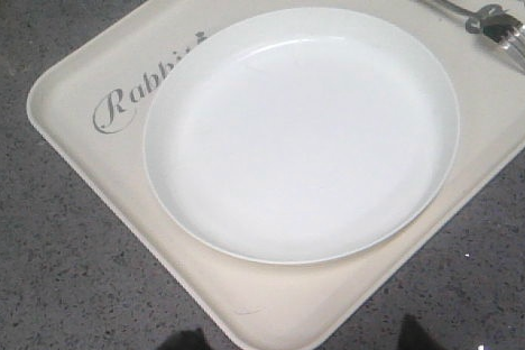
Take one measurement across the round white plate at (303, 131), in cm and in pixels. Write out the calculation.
Real size ≈ 18.5 cm
Edge pixels: (145, 135), (458, 135)
Size in pixels = 458 - 145 = 313 px
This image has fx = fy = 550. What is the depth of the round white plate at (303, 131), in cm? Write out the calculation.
Distance from the camera = focal length * real size / size in pixels = 550 * 18.5 / 313 = 32.5 cm
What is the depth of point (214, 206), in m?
0.322
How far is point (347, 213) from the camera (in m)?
0.311
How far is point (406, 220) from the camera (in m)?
0.293
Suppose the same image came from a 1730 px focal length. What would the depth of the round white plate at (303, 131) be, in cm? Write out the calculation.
Distance from the camera = focal length * real size / size in pixels = 1730 * 18.5 / 313 = 102.3 cm
